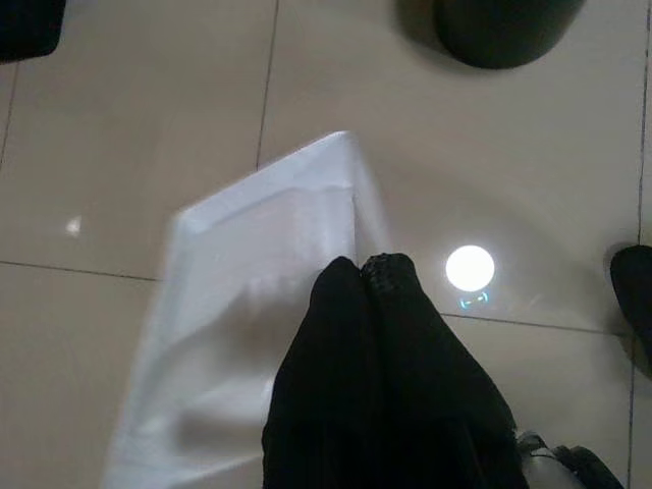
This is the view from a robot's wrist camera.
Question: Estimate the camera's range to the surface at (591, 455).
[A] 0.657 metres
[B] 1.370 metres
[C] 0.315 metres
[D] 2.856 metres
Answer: C

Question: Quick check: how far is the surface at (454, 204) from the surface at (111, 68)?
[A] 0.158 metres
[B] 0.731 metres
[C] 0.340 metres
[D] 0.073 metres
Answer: B

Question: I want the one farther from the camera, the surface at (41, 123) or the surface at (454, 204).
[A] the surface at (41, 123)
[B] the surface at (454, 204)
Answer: A

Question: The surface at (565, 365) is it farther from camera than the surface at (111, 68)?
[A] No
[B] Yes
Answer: A

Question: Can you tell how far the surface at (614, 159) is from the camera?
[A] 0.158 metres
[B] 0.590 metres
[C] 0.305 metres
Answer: B

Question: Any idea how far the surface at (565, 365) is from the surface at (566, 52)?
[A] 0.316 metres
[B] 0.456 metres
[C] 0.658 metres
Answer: B

